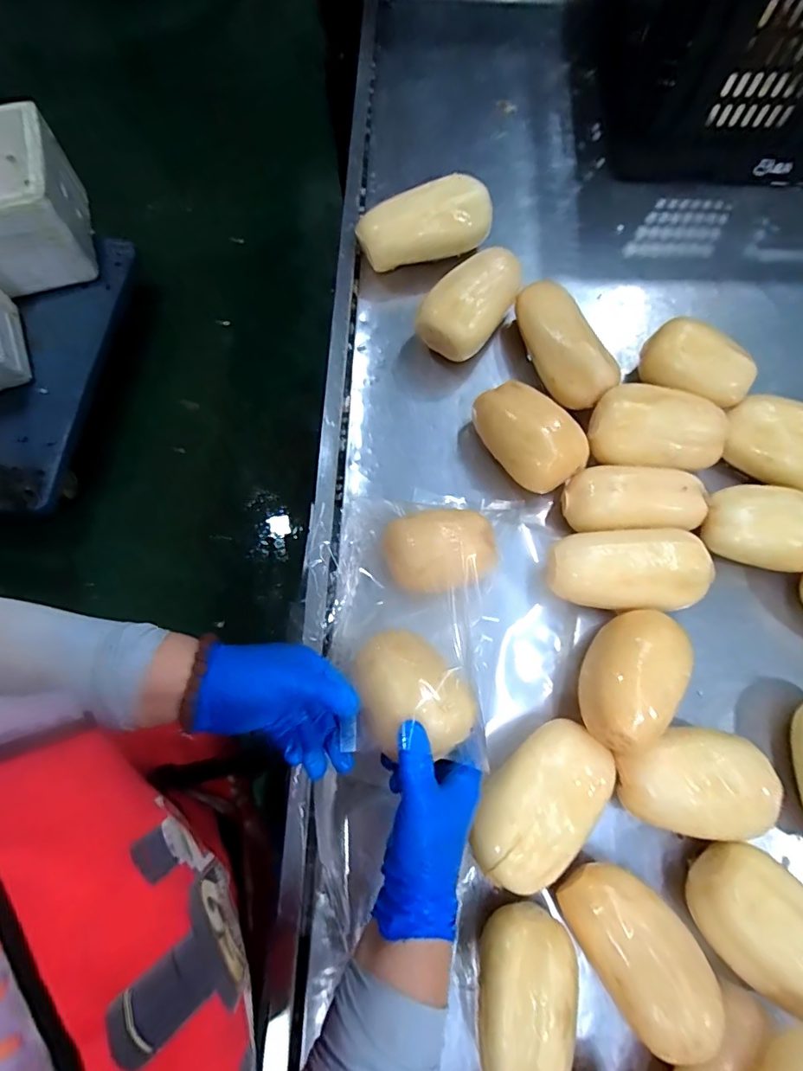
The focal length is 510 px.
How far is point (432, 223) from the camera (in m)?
0.599
